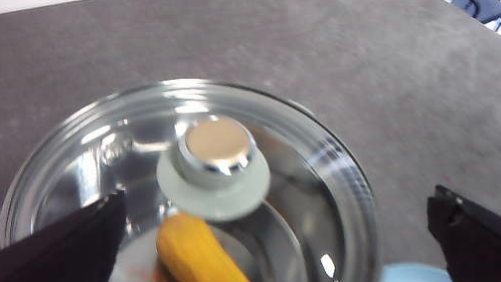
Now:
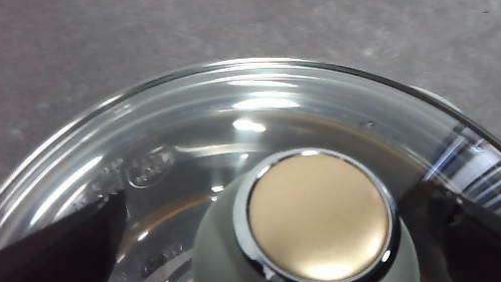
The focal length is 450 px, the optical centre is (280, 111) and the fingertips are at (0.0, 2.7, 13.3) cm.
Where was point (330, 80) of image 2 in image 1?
[232, 94]
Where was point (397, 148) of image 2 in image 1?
[270, 133]
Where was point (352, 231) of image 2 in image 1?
[233, 150]
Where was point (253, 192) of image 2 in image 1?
[189, 136]
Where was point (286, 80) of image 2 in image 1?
[204, 94]
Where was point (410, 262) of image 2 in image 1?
[262, 167]
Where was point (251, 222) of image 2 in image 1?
[189, 147]
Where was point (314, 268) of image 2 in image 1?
[216, 161]
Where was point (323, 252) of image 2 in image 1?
[219, 157]
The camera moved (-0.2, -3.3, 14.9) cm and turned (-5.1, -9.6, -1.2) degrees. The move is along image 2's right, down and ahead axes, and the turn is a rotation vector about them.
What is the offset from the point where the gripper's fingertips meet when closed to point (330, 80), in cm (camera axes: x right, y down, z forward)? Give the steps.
Match in image 1: (232, 94)
Lens distortion: small, but there's too little parallax to triangulate reliably
Depth ≈ 23.5 cm
Right of the camera = (x - centre x) * depth / focal length = (330 - 280) * 23.5 / 450 = 2.6 cm
Down from the camera = (y - centre y) * depth / focal length = (80 - 111) * 23.5 / 450 = -1.6 cm
Offset = (right, down, depth) - fingertips = (2.6, -1.6, 23.5) - (0.0, 2.7, 13.3) = (2.6, -4.3, 10.2) cm
Would closing now pinch that exact spot? no
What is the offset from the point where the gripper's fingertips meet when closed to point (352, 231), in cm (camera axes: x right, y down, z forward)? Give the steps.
Match in image 1: (233, 150)
Lens distortion: small
Corrected for the turn = (233, 150) rotated by (5.1, 9.6, 1.2) degrees = (308, 109)
Disparity in y = 109 - 231 = -122 px
Pixels from centre = 109 - 111 = -2 px
Depth = (focal length * move down - pixels from centre * move ahead) / disparity = (450 * (-3.3) - (-2) * 14.9) / (-122) = (-1485 - (-29.8)) / (-122) = -1455.2 / (-122) = 11.9 cm
Right of the camera = (x - centre x) * depth / focal length = (352 - 280) * 11.9 / 450 = 1.9 cm
Down from the camera = (y - centre y) * depth / focal length = (231 - 111) * 11.9 / 450 = 3.2 cm
Offset = (right, down, depth) - fingertips = (1.9, 3.2, 11.9) - (0.0, 2.7, 13.3) = (1.9, 0.5, -1.4) cm
Would closing now pinch that exact spot? yes
